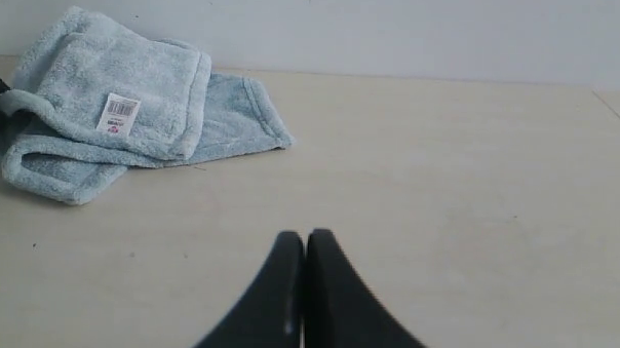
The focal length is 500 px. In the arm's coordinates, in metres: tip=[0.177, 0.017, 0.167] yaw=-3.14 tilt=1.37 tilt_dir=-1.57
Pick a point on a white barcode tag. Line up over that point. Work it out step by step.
White barcode tag: at (120, 111)
Spot straight below the gripper: below the image
Gap right in the image ~ -0.173 m
Gap up in the image ~ 0.335 m
Image right, in the arm's axes = (cos(yaw), sin(yaw)) = (cos(-3.14), sin(-3.14)) = (-1.000, -0.002)
Image up, in the arm's axes = (-sin(yaw), cos(yaw)) = (0.002, -1.000)
Move = gap right * image right + gap up * image up = -0.173 * (-1.000, -0.002) + 0.335 * (0.002, -1.000) = (0.174, -0.335) m
Goal = tip + move = (0.177, 0.017) + (0.174, -0.335) = (0.351, -0.318) m
Distance to move = sqrt(0.174**2 + (-0.335)**2) = 0.377 m
Lined up already (within 0.02 m)? 0.377 >= 0.02, so no
